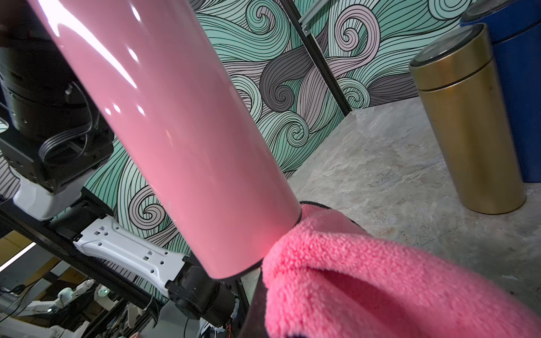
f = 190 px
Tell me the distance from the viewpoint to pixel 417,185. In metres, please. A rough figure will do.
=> Pixel 417,185 appears at a camera distance of 0.37 m.
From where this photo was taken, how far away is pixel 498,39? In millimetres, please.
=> Pixel 498,39 has a depth from the camera of 192 mm.
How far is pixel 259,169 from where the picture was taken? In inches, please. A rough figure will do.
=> From the viewpoint of this photo, pixel 259,169 is 3 in away.
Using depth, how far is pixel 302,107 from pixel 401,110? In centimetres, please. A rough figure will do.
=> A straight line from pixel 302,107 to pixel 401,110 would be 36 cm long.
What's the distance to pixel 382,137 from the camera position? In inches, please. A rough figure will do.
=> From the lens, pixel 382,137 is about 22 in away.
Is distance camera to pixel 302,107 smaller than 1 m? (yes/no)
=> yes
